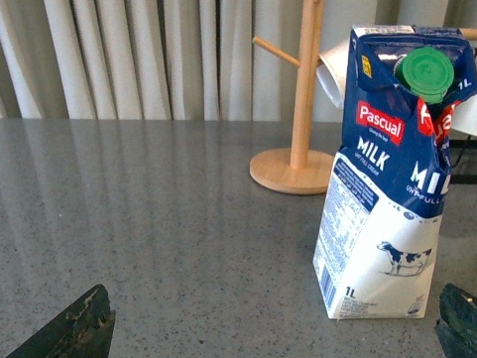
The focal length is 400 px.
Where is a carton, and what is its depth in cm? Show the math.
Pixel: (376, 246)
Edge pixels: (372, 317), (420, 28)
Span in the image = √((420 - 372)² + (317 - 28)²) = 293 px
Physical span ≈ 20.0 cm
Depth = focal length · physical span / span in the image = 400 · 20.0 / 293 = 27.3 cm
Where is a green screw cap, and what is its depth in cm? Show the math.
Pixel: (424, 71)
Edge pixels: (404, 56), (449, 88)
Span in the image = √((449 - 404)² + (88 - 56)²) = 55 px
Physical span ≈ 3.1 cm
Depth = focal length · physical span / span in the image = 400 · 3.1 / 55 = 22.5 cm
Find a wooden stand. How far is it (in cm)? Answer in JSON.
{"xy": [297, 171], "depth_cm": 50.7}
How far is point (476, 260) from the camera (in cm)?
37.1
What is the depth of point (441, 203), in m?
0.221
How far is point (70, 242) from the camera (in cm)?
38.4
